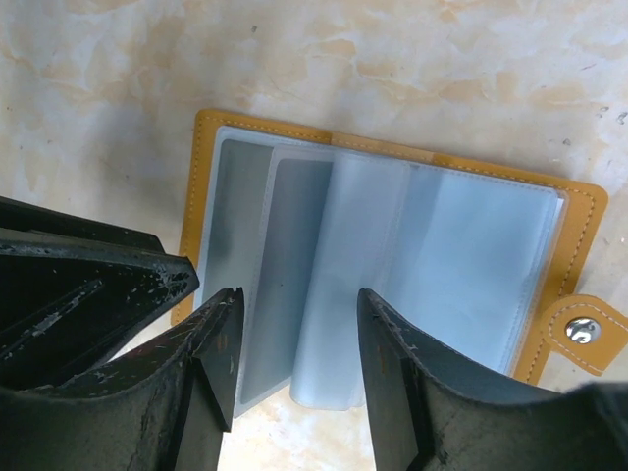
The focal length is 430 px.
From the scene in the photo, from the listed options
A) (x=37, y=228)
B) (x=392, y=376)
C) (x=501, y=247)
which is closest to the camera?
(x=392, y=376)

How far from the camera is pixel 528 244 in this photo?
0.17 meters

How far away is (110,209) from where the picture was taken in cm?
20.4

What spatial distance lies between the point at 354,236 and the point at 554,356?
0.10 m

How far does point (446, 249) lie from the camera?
169mm

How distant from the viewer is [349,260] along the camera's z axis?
16.8cm

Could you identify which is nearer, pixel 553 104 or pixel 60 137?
pixel 553 104

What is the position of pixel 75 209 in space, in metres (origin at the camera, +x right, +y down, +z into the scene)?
(-0.119, -0.013, 0.208)

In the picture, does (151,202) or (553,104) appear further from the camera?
(151,202)

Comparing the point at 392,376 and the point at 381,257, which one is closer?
the point at 392,376

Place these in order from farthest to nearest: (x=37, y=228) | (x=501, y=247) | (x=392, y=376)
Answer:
(x=501, y=247)
(x=37, y=228)
(x=392, y=376)

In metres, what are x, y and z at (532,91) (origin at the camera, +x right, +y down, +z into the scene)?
(0.080, -0.053, 0.156)

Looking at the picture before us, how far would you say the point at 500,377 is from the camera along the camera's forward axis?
78 mm

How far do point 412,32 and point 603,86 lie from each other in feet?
0.23

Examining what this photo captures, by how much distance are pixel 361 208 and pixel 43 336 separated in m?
0.11

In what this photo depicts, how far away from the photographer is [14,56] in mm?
198

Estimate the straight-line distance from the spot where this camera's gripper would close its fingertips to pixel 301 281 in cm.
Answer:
2.7

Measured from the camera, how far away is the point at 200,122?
18.5cm

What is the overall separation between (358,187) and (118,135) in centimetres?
11.6

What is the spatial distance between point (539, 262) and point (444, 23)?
0.10 m

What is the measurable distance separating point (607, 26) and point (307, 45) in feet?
0.35

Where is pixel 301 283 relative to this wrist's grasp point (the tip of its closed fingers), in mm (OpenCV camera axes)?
(1, -2, 27)

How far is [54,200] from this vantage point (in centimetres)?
20.9

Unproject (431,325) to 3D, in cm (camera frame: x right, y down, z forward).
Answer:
(4.9, 3.7, 17.7)

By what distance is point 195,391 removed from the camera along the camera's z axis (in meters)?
0.09

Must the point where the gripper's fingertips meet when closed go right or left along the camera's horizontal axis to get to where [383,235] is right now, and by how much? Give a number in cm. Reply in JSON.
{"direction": "right", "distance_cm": 3.3}

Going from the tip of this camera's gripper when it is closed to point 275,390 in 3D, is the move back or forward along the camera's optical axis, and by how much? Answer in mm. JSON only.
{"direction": "forward", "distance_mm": 39}
